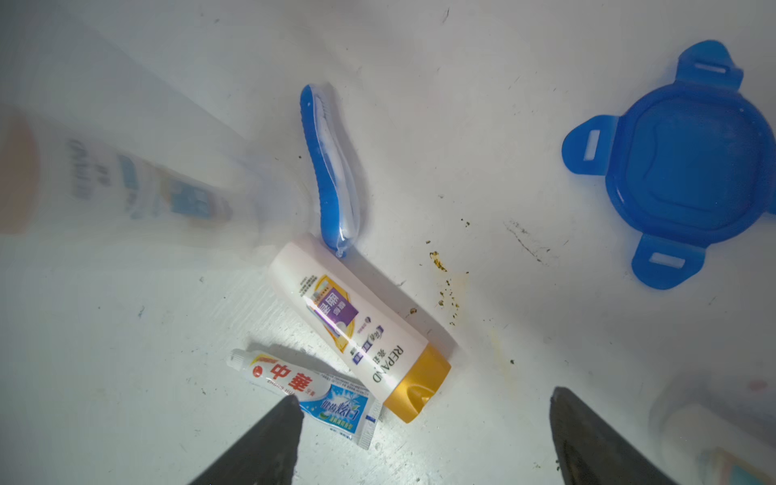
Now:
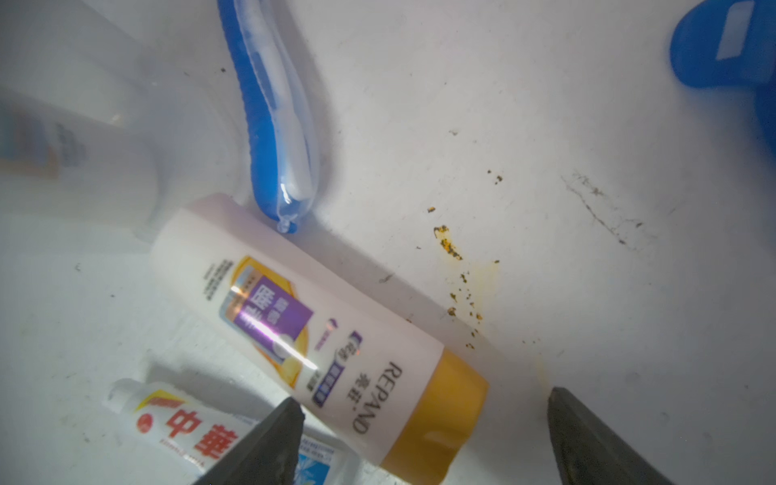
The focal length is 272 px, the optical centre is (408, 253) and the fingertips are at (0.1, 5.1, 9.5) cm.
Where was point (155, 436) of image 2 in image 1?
[264, 378]
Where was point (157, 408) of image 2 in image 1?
[263, 363]
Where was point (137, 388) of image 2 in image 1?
[246, 353]
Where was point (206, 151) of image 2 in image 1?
[289, 206]
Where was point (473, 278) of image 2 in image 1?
[453, 282]
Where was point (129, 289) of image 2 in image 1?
[235, 293]
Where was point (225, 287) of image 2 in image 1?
[311, 291]
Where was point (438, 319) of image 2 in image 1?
[432, 308]
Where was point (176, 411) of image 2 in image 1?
[275, 364]
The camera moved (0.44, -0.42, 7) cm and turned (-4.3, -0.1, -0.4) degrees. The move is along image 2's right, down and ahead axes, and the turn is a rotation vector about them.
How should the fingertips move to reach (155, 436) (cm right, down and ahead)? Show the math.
Match in image 1: (264, 378)
Lens distortion: small
With the camera's turn undone = (264, 378) rotated by (4.3, 0.1, 0.4) degrees = (268, 353)
Disparity in x = 268 - 155 = 113 px
Pixels from centre = 268 - 408 = -140 px
Depth = (focal length * move right - pixels from centre * move ahead) / disparity = (272 * 0.44 - (-140) * 7) / 113 = (119.68 - (-980)) / 113 = 1099.68 / 113 = 9.7 cm
Right of the camera ≈ -9.2 cm
Down from the camera ≈ 6.1 cm
From the fingertips = (right, down, depth) - fingertips = (-9.2, 6.1, 9.7) - (0.1, 5.1, 9.5) = (-9.3, 1.0, 0.2) cm
Is that point where the fingertips would close? no
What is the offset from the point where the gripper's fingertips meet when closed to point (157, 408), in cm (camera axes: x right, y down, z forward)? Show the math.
Match in image 1: (263, 363)
Lens distortion: small
With the camera's turn undone = (263, 363) rotated by (4.3, 0.1, 0.4) degrees = (267, 339)
Disparity in x = 267 - 157 = 110 px
Pixels from centre = 267 - 408 = -141 px
Depth = (focal length * move right - pixels from centre * move ahead) / disparity = (272 * 0.44 - (-141) * 7) / 110 = (119.68 - (-987)) / 110 = 1106.68 / 110 = 10.1 cm
Right of the camera ≈ -9.5 cm
Down from the camera ≈ 5.4 cm
From the fingertips = (right, down, depth) - fingertips = (-9.5, 5.4, 10.1) - (0.1, 5.1, 9.5) = (-9.6, 0.3, 0.6) cm
Is that point where the fingertips would close? no
